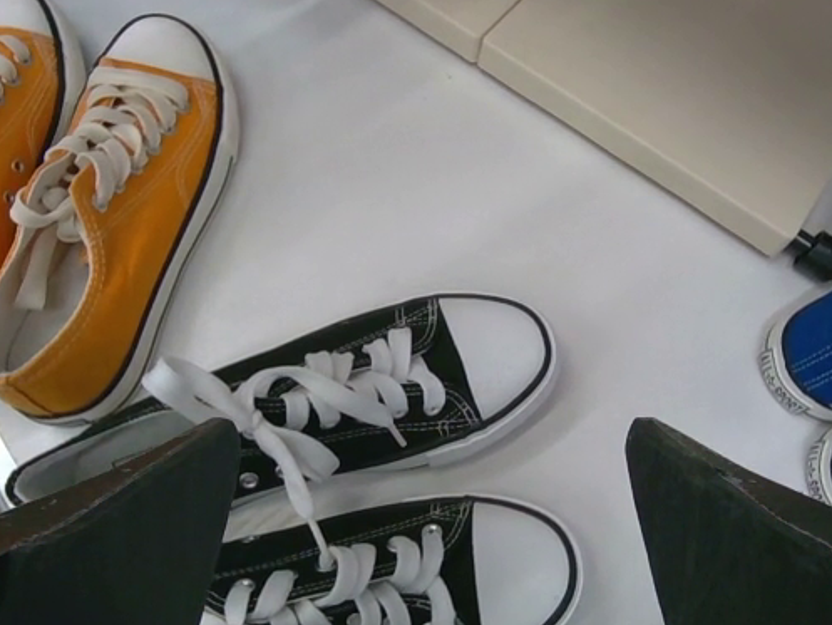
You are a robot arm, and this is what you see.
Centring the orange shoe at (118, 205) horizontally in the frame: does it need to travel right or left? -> Right
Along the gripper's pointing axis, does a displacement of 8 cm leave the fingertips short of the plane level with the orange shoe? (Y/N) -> Y
